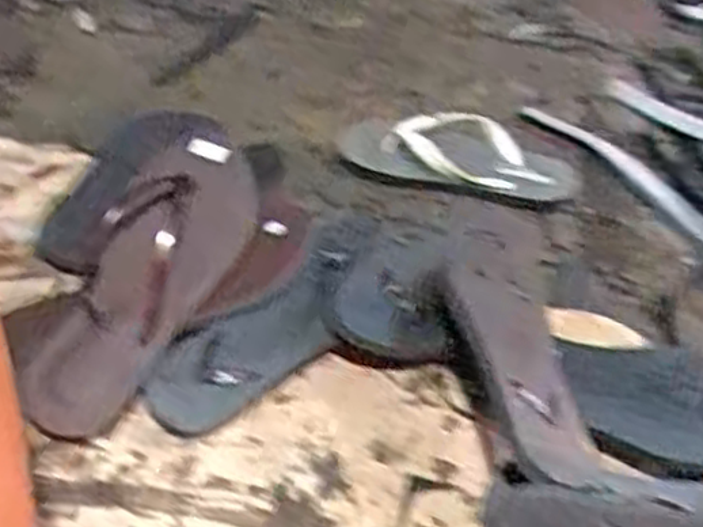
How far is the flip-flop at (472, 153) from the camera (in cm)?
100.2
